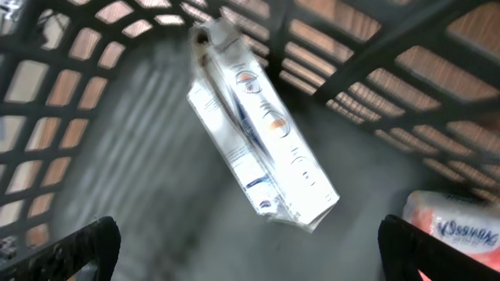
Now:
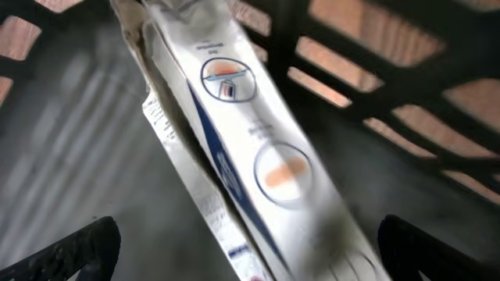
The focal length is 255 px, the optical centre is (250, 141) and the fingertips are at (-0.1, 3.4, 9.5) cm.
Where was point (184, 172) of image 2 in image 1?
[218, 135]
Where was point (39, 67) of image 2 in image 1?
[120, 71]
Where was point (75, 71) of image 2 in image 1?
[140, 72]
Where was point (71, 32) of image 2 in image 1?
[139, 48]
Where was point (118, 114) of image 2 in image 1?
[170, 101]
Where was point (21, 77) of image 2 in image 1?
[110, 78]
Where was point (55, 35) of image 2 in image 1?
[130, 51]
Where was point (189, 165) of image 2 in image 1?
[224, 127]
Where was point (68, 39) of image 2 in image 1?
[137, 52]
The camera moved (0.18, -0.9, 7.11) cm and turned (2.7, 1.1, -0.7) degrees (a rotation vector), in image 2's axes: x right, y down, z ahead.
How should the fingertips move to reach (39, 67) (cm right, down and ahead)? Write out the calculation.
Match in image 1: (120, 71)
Lens distortion: small
Corrected for the turn = (120, 71) rotated by (-2.7, -1.1, 0.7) degrees = (116, 82)
Disparity in x = 116 − 39 = 77 px
Pixels from centre = 116 − 250 = -134 px
Depth = (focal length × move right − pixels from centre × move ahead) / disparity = (255 × 0.18 − (-134) × 7.11) / 77 = (45.9 − (-952.74)) / 77 = 998.64 / 77 = 13.0 cm
Right of the camera ≈ -11.0 cm
Down from the camera ≈ -3.8 cm
Offset = (right, down, depth) − fingertips = (-11.0, -3.8, 13.0) − (-0.1, 3.4, 9.5) = (-10.9, -7.2, 3.5) cm
Would the fingertips close on that exact spot? no
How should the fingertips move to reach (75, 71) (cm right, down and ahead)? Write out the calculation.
Match in image 1: (140, 72)
Lens distortion: small
Corrected for the turn = (140, 72) rotated by (-2.7, -1.1, 0.7) degrees = (136, 83)
Disparity in x = 136 − 75 = 61 px
Pixels from centre = 136 − 250 = -114 px
Depth = (focal length × move right − pixels from centre × move ahead) / disparity = (255 × 0.18 − (-114) × 7.11) / 61 = (45.9 − (-810.54)) / 61 = 856.44 / 61 = 14.0 cm
Right of the camera ≈ -9.8 cm
Down from the camera ≈ -3.9 cm
Offset = (right, down, depth) − fingertips = (-9.8, -3.9, 14.0) − (-0.1, 3.4, 9.5) = (-9.7, -7.3, 4.5) cm
Would the fingertips close on that exact spot? no
